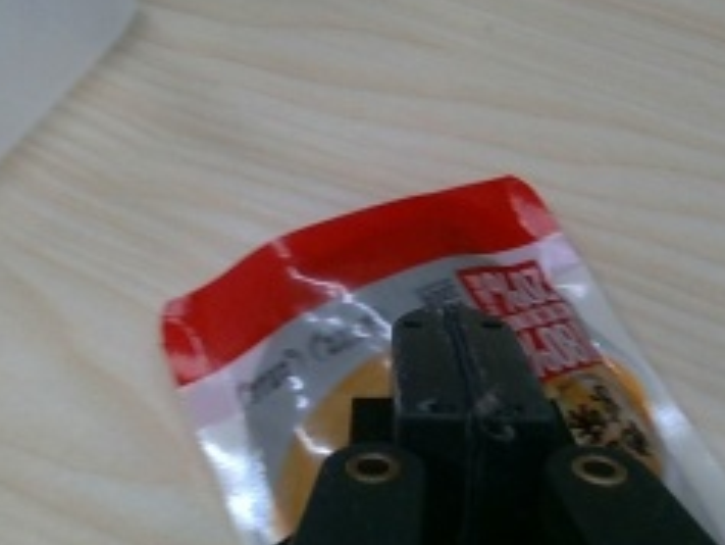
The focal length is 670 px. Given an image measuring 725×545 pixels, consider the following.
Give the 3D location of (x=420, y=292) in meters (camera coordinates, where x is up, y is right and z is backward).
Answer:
(-0.004, 0.012, -0.140)

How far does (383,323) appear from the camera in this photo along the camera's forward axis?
13.6cm

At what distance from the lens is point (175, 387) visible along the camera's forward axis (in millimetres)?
148

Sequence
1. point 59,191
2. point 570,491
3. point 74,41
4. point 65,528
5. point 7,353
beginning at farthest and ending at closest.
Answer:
point 74,41
point 59,191
point 7,353
point 65,528
point 570,491

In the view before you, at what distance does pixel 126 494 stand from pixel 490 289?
88mm

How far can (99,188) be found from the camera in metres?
0.18

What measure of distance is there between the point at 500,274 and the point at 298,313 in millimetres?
46

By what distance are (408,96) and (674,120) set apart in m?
0.07

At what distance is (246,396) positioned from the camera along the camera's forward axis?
0.14 meters

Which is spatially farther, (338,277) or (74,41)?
(74,41)

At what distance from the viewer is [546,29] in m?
0.20

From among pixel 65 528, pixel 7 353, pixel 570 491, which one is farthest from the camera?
pixel 7 353

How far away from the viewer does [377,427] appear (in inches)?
3.37

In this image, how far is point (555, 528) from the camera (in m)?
0.07

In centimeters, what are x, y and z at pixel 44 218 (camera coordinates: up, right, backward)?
(1.4, -8.1, -17.3)

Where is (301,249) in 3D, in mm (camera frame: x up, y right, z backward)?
(5, -13, -147)

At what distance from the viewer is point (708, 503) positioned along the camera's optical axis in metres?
0.13

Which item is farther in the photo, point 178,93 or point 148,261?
point 178,93

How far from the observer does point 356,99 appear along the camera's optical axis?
0.19m

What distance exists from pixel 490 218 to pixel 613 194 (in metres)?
0.04

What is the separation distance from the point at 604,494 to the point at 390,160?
128 millimetres

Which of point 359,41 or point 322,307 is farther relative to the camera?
point 359,41

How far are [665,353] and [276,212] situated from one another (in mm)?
100
